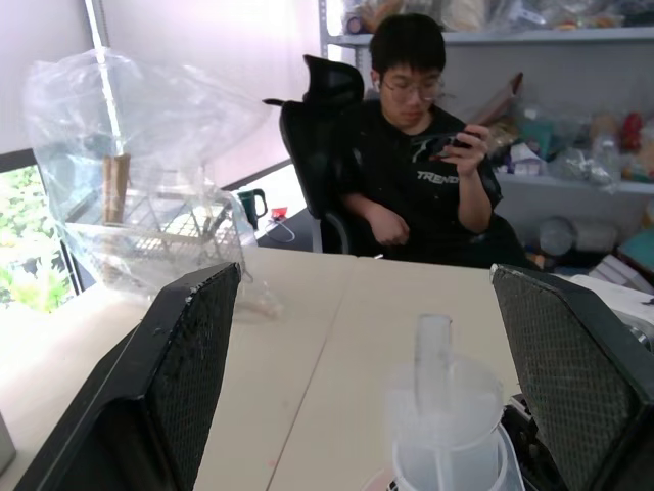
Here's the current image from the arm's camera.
excess range of the spot at pixel (413, 174) relative to the spot at pixel (45, 319): 54.0cm.
excess range of the spot at pixel (343, 271) relative to the spot at pixel (105, 73): 23.7cm.
excess range of the spot at pixel (71, 134) relative to the spot at pixel (204, 443): 35.8cm.
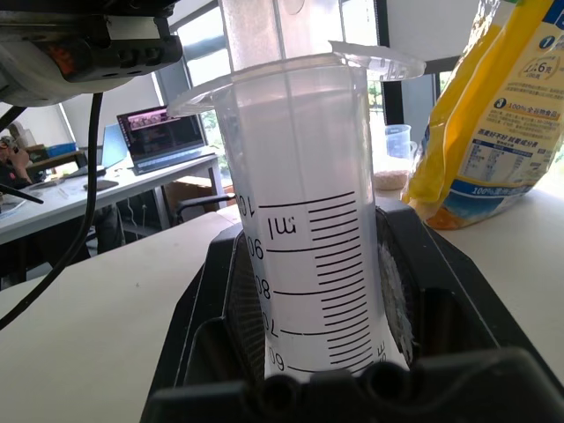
excess range of the spot at pixel (535, 105) relative to the spot at pixel (352, 162): 22.4cm.
